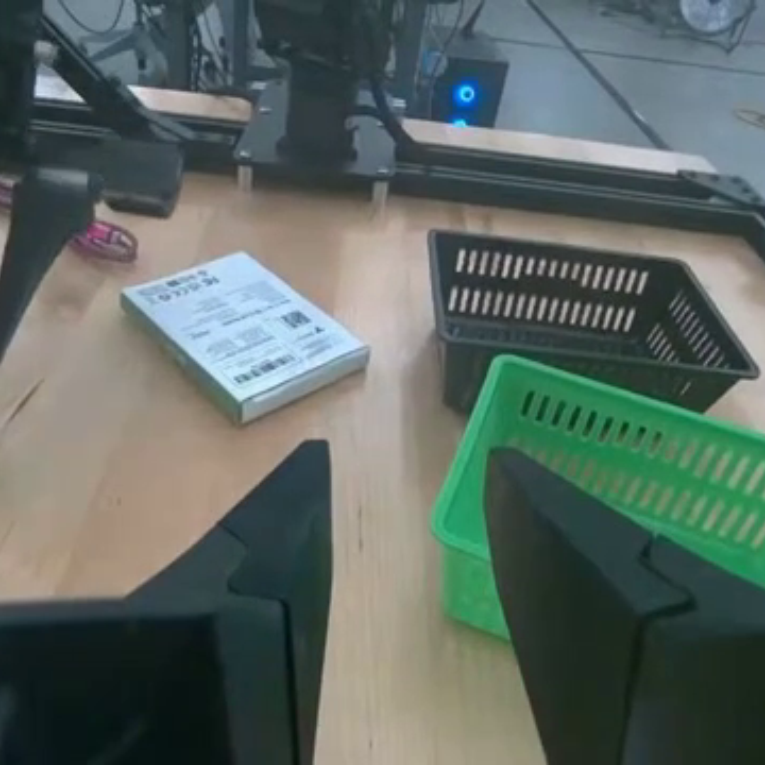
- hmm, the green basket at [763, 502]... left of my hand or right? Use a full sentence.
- From the hand's current position, the green basket at [763, 502] is to the right.
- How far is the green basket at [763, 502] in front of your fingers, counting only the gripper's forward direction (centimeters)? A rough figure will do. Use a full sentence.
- Looking down the gripper's axis, the fingertips are behind the green basket at [763, 502] by 16 centimeters.
